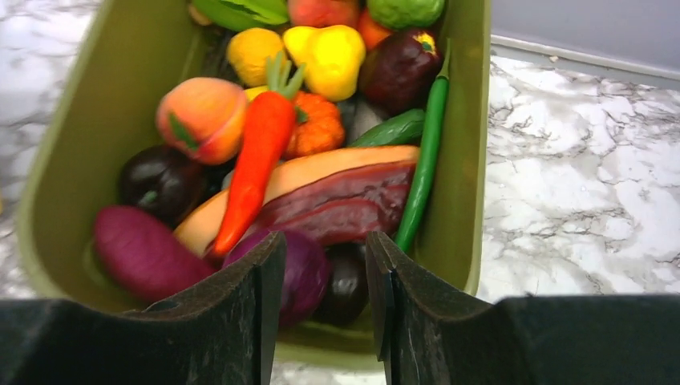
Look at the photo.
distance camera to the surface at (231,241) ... 233 mm.
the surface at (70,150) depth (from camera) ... 217 mm.
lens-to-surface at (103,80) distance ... 236 mm.
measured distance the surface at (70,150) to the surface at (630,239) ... 548 mm.
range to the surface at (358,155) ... 297 mm.
